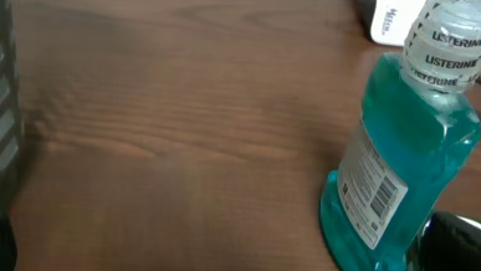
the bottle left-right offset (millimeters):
89 to the right
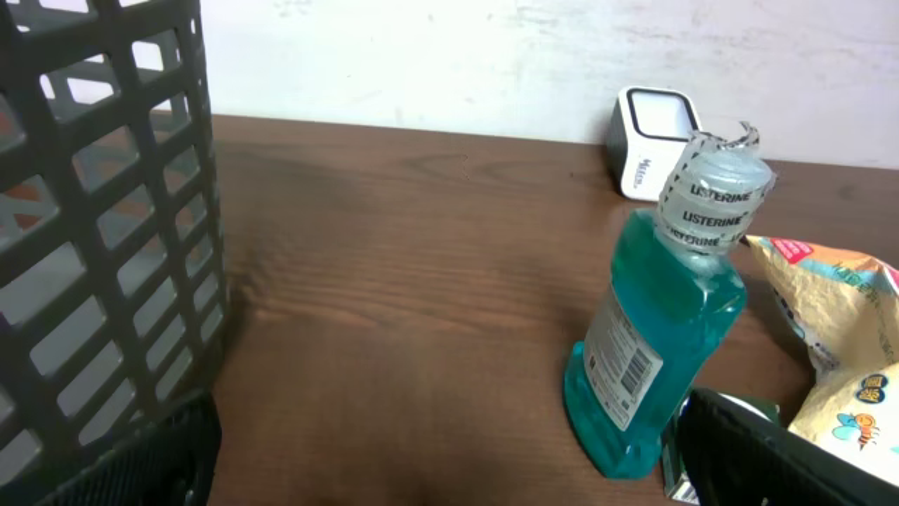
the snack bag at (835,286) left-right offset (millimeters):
253 to the right
